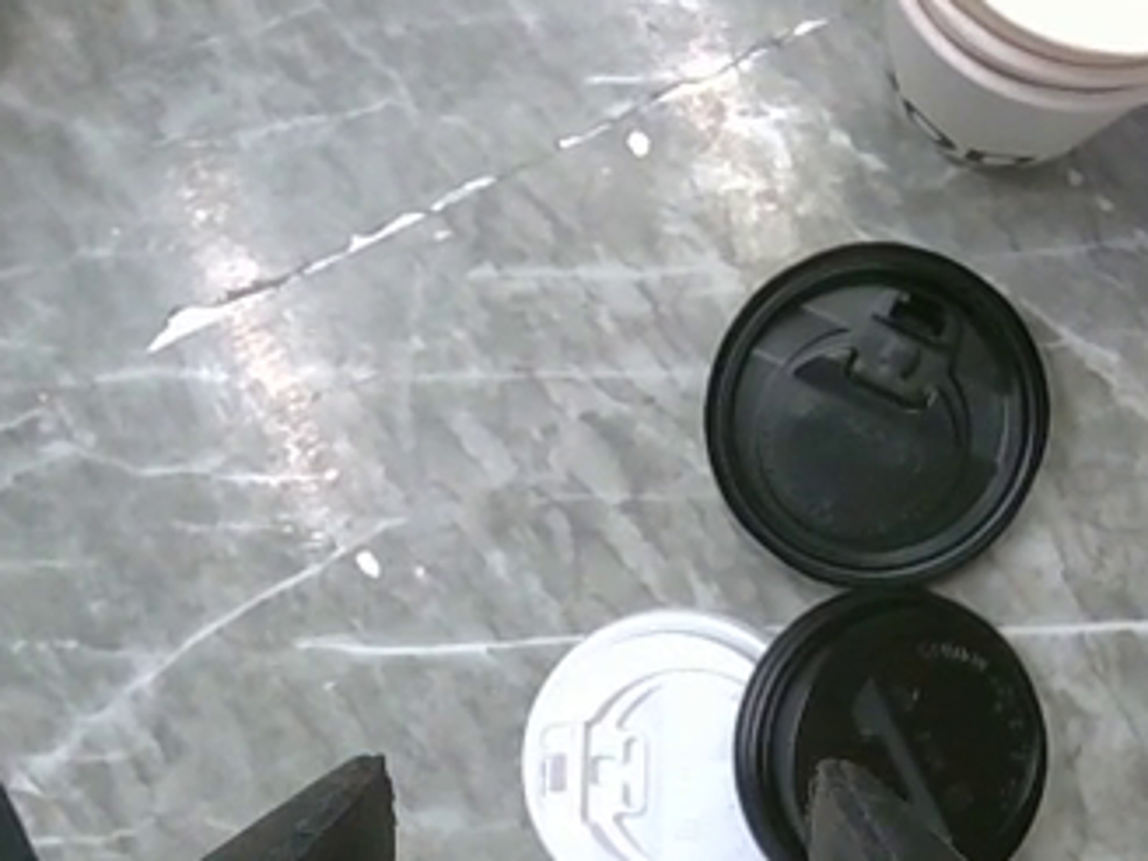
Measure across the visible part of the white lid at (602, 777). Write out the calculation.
Physical span ≈ 5.8 cm
Edge pixels: (526, 784), (732, 766)
Apparent span = √((732 - 526)² + (784 - 766)²) = 207 px
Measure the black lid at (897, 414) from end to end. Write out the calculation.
Physical span ≈ 9.1 cm
Edge pixels: (708, 414), (1048, 414)
Apparent span = 1048 - 708 = 340 px
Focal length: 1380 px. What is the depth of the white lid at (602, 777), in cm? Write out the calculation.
Distance from the camera = focal length · physical span / apparent span = 1380 · 5.8 / 207 = 38.7 cm
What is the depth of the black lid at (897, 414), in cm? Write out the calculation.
Distance from the camera = focal length · physical span / apparent span = 1380 · 9.1 / 340 = 36.9 cm
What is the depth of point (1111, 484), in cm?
38.5
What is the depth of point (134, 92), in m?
0.397
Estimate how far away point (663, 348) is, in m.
0.392
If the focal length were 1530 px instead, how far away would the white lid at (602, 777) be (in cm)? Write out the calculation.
Distance from the camera = focal length · physical span / apparent span = 1530 · 5.8 / 207 = 42.9 cm
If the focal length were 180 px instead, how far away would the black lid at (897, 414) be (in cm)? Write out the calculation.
Distance from the camera = focal length · physical span / apparent span = 180 · 9.1 / 340 = 4.8 cm
